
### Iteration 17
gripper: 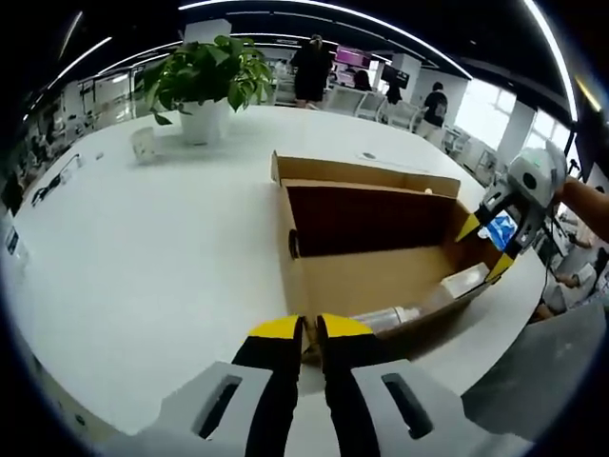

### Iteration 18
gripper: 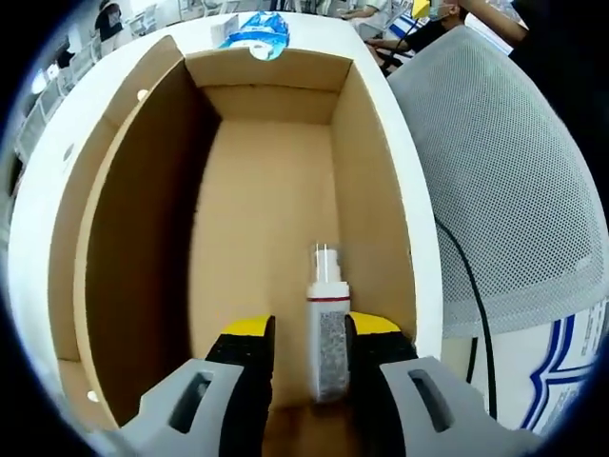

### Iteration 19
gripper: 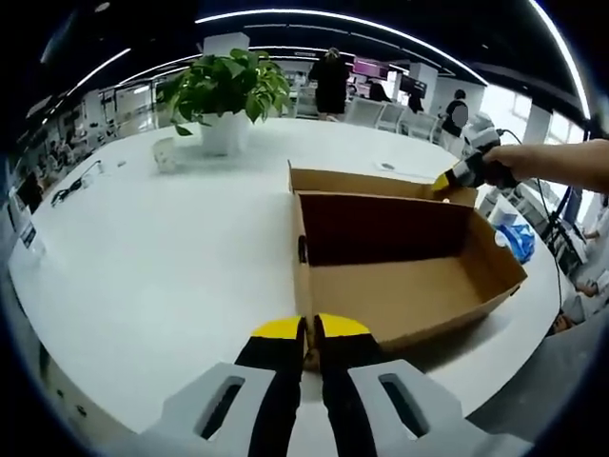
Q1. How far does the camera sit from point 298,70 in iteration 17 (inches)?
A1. 82.7 inches.

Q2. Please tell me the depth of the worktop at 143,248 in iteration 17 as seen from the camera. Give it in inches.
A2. 8.1 inches.

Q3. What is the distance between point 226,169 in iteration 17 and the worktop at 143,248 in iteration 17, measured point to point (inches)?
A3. 9.1 inches.

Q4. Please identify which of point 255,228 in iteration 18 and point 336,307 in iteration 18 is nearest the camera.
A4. Point 336,307 in iteration 18.

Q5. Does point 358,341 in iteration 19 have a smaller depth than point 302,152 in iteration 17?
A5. Yes.

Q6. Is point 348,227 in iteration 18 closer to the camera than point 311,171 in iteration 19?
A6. Yes.

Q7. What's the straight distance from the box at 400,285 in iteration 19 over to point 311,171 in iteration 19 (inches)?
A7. 9.3 inches.

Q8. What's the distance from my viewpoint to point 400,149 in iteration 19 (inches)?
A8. 29.6 inches.

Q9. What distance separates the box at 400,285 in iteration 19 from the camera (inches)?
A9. 9.2 inches.

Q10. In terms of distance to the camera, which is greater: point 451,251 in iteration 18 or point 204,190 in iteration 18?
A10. Point 451,251 in iteration 18.

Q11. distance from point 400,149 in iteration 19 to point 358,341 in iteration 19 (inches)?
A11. 33.4 inches.

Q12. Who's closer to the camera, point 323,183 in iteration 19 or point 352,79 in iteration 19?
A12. Point 323,183 in iteration 19.

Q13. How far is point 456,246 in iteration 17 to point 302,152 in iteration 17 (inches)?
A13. 16.0 inches.

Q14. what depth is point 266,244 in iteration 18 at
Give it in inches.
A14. 6.1 inches.

